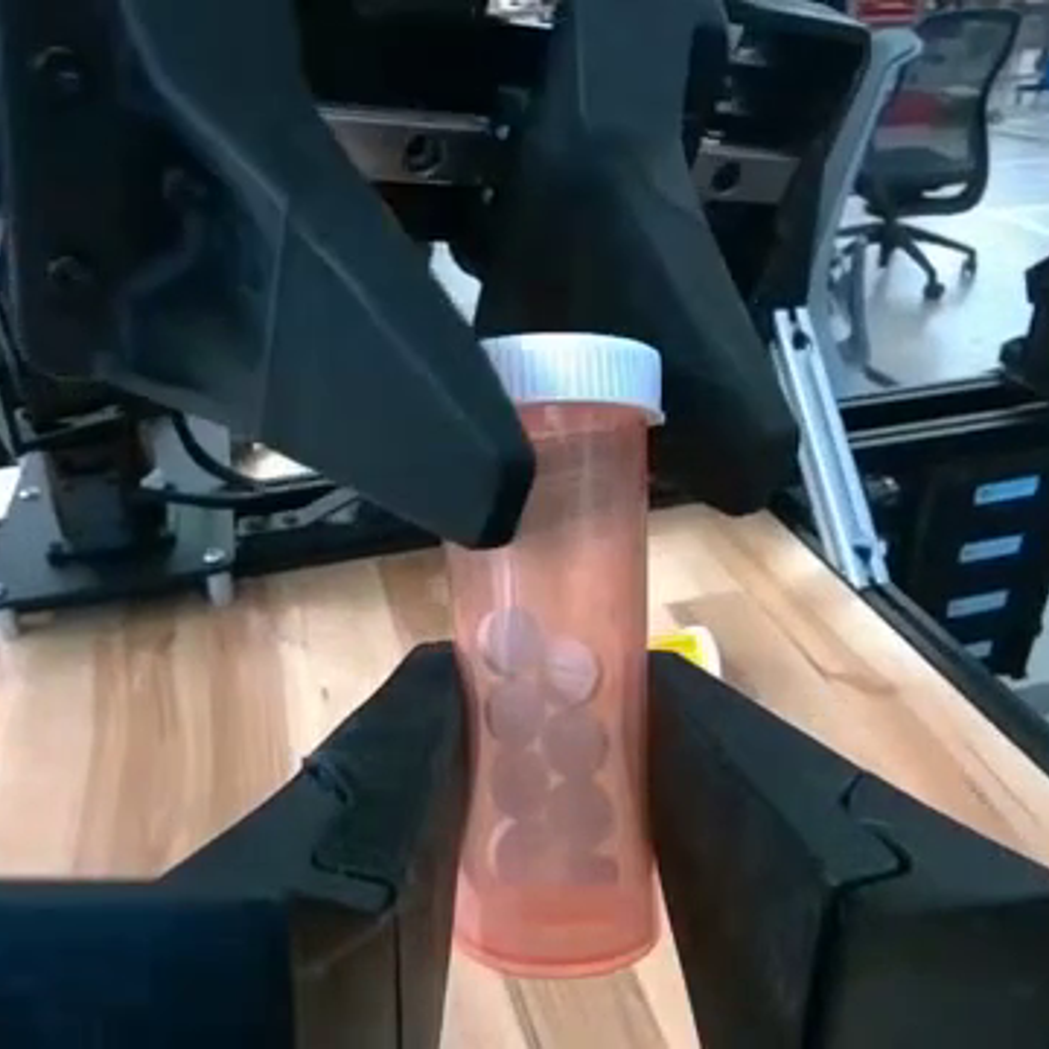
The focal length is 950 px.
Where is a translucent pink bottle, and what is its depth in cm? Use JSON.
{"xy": [555, 893], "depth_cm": 9.4}
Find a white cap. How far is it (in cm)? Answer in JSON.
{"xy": [555, 365], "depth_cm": 9.8}
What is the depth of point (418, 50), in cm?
12.6
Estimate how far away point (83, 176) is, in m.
0.11
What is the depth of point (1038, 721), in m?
0.38
